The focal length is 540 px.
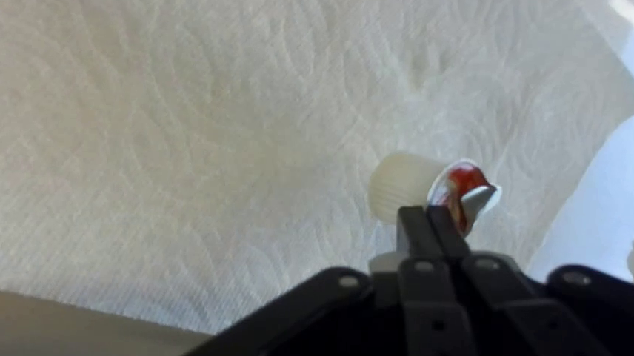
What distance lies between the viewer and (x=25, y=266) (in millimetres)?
143

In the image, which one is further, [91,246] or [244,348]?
[91,246]

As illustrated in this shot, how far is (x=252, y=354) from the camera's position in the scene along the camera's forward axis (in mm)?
97

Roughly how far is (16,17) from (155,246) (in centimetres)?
7.2

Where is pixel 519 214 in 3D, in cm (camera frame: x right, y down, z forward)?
(10.0, 1.8, 26.7)

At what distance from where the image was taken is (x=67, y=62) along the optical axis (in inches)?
5.39

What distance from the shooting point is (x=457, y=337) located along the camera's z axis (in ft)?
0.311

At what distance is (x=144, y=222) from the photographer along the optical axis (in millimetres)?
160

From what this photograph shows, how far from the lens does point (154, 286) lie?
166mm

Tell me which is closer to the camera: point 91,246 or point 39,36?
point 39,36

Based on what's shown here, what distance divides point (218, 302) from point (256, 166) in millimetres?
47

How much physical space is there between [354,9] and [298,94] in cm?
3.3

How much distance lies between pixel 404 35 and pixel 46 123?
118mm

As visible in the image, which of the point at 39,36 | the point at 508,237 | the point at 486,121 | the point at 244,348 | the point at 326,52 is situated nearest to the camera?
the point at 244,348

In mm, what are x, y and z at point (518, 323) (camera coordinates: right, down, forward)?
(37, 27, 98)

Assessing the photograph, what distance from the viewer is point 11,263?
14.1 centimetres

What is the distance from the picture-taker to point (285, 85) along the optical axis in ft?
0.566

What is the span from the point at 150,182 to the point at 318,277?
0.064m

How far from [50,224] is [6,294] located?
0.081 ft

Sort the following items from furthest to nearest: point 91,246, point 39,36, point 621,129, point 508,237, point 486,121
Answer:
point 621,129, point 508,237, point 486,121, point 91,246, point 39,36

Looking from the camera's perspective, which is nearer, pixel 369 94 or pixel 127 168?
pixel 127 168

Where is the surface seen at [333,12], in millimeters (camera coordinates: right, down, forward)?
(5, -53, 173)

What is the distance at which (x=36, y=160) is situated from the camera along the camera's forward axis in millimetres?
139
